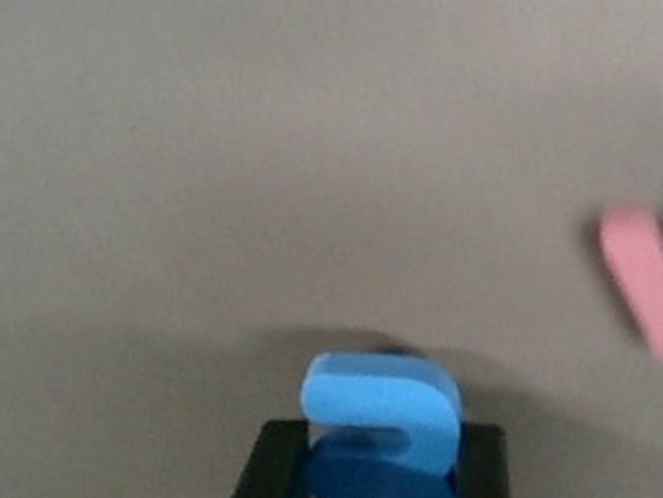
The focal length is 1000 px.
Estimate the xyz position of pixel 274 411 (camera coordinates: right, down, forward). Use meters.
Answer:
(-0.009, 0.027, 0.176)

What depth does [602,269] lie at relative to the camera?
15.9cm

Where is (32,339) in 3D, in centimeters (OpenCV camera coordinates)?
(-5.0, 1.5, 17.8)

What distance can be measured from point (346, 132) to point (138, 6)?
3.8 cm

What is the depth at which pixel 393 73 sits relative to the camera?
0.154 m

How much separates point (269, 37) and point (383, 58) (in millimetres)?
18

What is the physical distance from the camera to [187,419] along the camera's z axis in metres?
0.179

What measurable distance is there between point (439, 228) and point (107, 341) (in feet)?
0.197

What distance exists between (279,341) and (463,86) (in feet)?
0.173

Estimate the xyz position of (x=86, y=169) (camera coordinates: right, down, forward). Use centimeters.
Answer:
(-3.9, -1.3, 16.7)

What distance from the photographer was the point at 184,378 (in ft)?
0.578

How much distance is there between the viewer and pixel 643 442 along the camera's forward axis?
0.167 meters

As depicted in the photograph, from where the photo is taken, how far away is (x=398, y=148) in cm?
15.8

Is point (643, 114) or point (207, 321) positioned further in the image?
point (207, 321)

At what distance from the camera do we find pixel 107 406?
180 millimetres

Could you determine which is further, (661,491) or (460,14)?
(661,491)

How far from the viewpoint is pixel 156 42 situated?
0.158 m

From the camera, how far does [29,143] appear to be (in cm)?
16.7

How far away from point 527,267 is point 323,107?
42 millimetres

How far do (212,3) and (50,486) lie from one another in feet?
0.297
